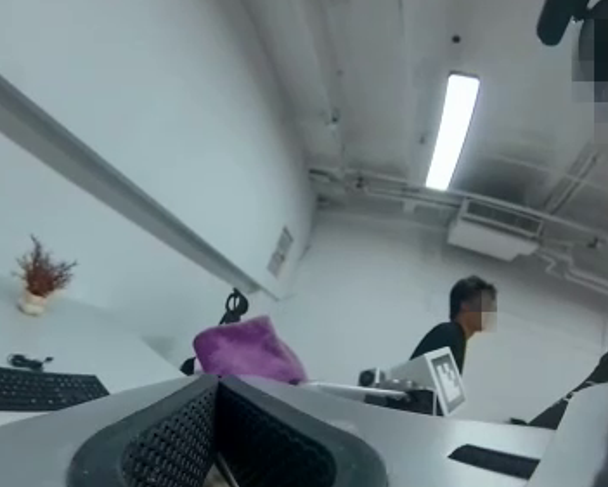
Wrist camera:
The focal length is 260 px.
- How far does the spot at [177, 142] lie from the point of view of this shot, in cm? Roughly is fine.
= 136
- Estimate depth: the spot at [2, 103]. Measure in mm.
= 524
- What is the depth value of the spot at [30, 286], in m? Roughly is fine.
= 0.59
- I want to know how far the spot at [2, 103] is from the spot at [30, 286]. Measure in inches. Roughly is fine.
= 32
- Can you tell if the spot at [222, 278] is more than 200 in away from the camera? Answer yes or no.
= No.
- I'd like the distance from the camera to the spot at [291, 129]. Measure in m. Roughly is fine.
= 2.76
